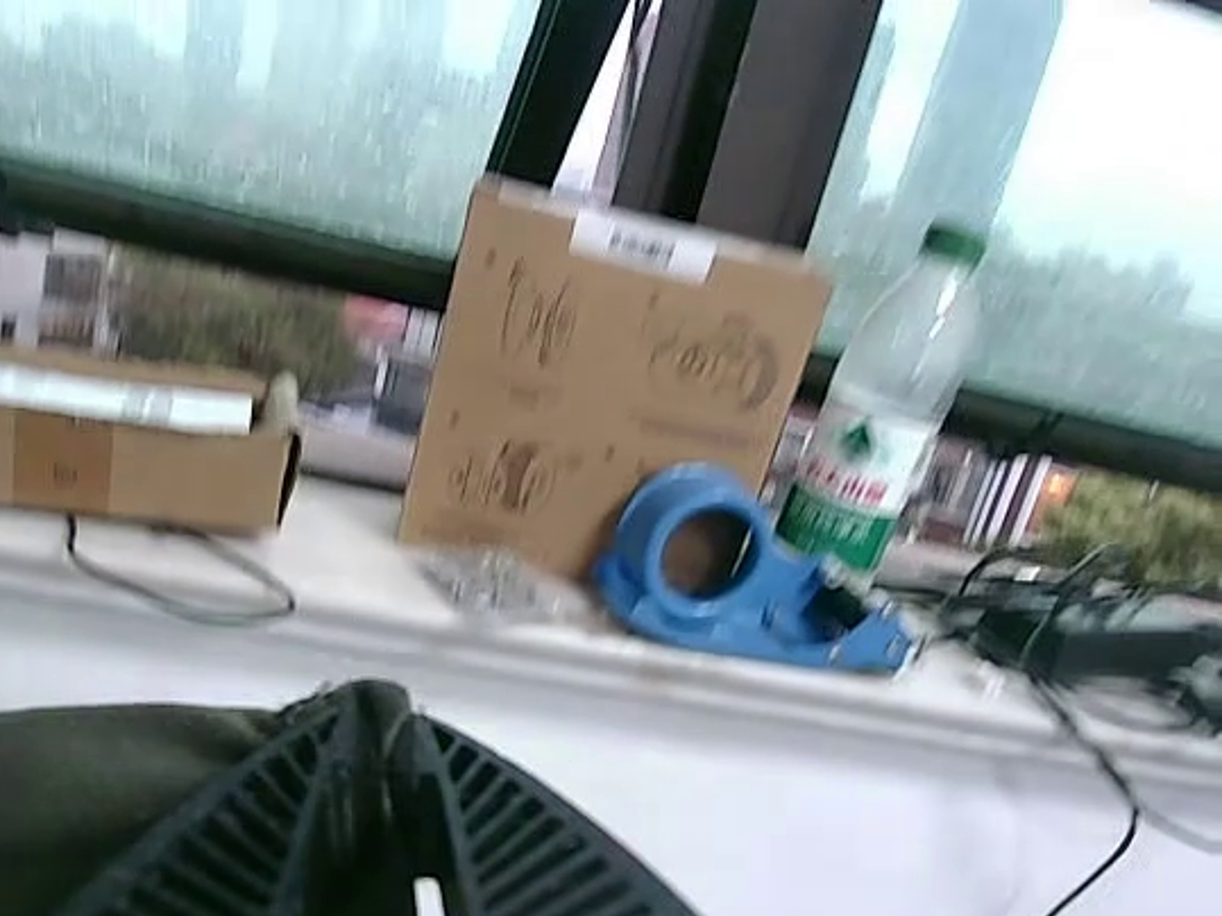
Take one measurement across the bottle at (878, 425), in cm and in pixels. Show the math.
Real span ≈ 17.9 cm
Edges: (826, 556), (958, 230)
Apparent span = √((958 − 826)² + (556 − 230)²) = 352 px
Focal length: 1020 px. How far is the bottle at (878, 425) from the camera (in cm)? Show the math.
Depth = focal length × real span ÷ apparent span = 1020 × 17.9 ÷ 352 = 51.9 cm
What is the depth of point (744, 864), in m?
0.60
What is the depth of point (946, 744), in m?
0.58
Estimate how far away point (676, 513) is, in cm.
50.4
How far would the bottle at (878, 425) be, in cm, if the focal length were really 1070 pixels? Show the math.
Depth = focal length × real span ÷ apparent span = 1070 × 17.9 ÷ 352 = 54.4 cm
